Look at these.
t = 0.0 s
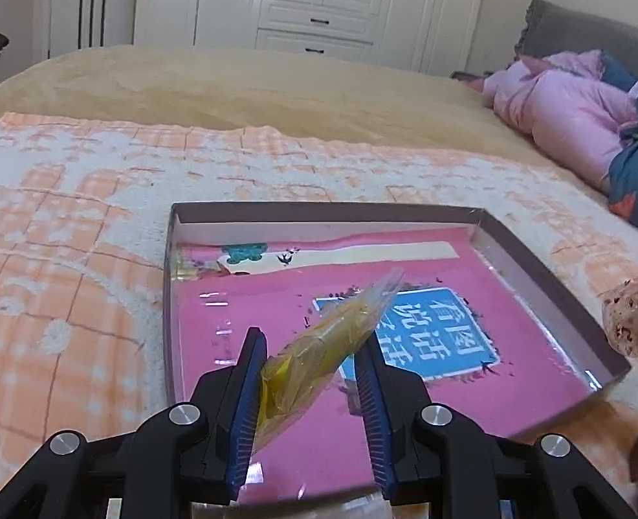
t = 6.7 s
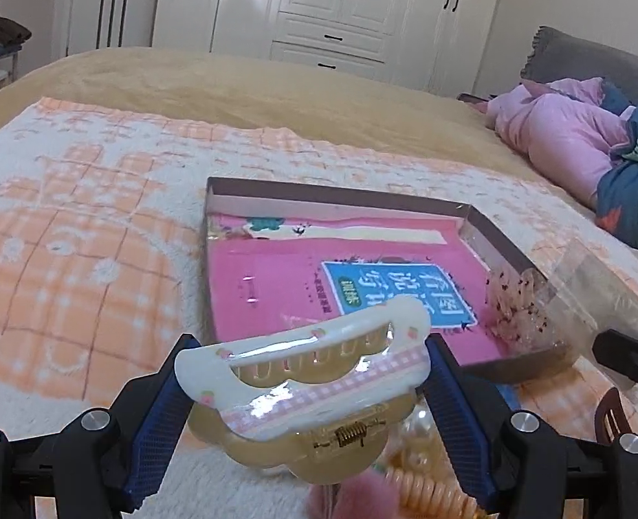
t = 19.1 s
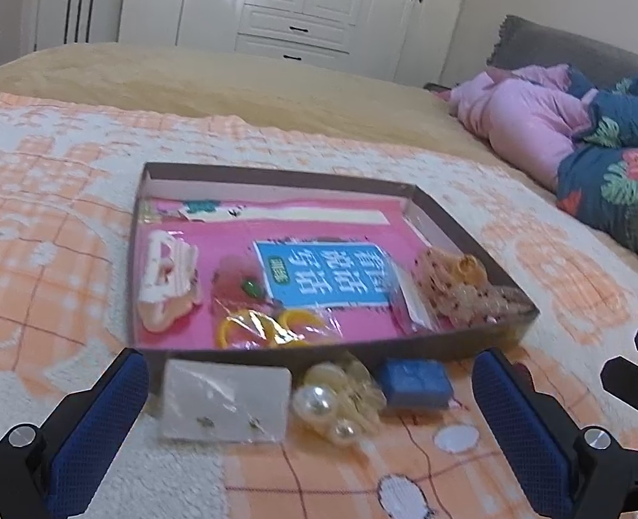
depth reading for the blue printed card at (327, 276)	32.3 centimeters
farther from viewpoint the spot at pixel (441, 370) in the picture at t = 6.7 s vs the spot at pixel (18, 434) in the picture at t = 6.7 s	The spot at pixel (18, 434) in the picture at t = 6.7 s
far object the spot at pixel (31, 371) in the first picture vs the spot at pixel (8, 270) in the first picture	The spot at pixel (8, 270) in the first picture
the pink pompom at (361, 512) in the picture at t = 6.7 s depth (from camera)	14.0 centimeters
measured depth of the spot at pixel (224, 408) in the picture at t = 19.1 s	18.0 centimeters
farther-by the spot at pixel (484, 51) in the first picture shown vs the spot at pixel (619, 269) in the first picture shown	199.4 centimeters
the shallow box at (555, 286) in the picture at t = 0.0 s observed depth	30.2 centimeters
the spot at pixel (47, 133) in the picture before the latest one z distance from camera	43.7 centimeters
